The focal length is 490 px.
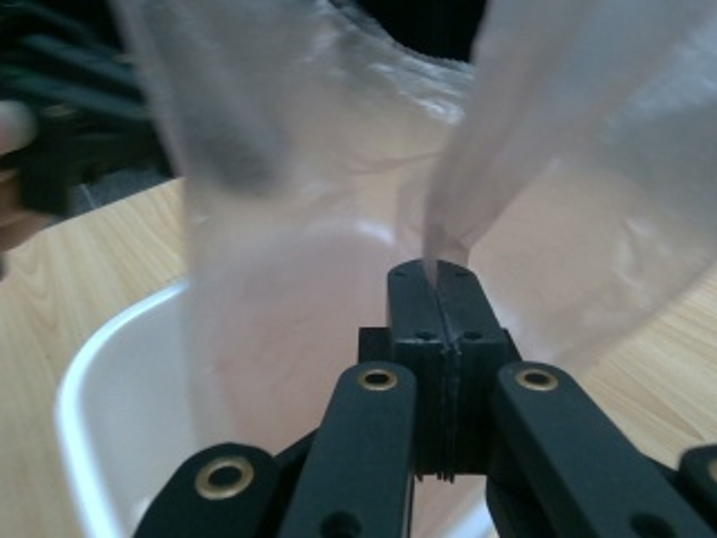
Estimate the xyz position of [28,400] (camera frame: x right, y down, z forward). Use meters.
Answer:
(-0.219, 0.087, 0.332)

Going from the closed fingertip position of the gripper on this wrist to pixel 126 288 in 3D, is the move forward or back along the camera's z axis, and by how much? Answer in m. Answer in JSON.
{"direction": "forward", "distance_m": 0.291}

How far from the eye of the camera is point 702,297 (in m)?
0.36

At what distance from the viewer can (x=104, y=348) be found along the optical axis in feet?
0.52

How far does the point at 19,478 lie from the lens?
0.29m

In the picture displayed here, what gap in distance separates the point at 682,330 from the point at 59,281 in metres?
0.49

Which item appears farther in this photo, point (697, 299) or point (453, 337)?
point (697, 299)

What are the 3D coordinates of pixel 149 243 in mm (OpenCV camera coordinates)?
(-186, -23, 442)

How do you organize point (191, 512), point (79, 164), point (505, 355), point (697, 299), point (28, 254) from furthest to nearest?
point (28, 254) → point (697, 299) → point (79, 164) → point (505, 355) → point (191, 512)

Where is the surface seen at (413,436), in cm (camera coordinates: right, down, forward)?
(0.7, 2.1, 6.0)

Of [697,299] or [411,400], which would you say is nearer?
[411,400]

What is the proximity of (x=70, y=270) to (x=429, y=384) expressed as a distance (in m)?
0.43

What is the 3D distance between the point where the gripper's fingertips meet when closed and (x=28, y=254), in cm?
45.0

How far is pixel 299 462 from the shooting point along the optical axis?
0.206 ft

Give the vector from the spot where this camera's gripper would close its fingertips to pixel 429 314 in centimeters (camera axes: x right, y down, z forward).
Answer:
(-0.2, 0.0, -2.2)

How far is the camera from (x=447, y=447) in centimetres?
8.1

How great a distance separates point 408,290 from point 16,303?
0.41 m

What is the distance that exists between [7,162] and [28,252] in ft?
1.14

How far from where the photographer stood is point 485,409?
7.9 cm

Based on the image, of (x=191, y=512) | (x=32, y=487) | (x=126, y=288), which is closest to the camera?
(x=191, y=512)

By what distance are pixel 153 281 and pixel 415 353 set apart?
372mm

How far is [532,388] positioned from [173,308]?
0.14m

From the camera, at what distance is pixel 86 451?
0.13m

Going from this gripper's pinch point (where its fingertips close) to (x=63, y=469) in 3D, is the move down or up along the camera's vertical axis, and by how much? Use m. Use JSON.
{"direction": "down", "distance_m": 0.110}

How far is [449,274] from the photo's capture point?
4.28 inches

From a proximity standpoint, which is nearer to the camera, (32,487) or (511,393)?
(511,393)

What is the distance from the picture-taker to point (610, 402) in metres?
0.30
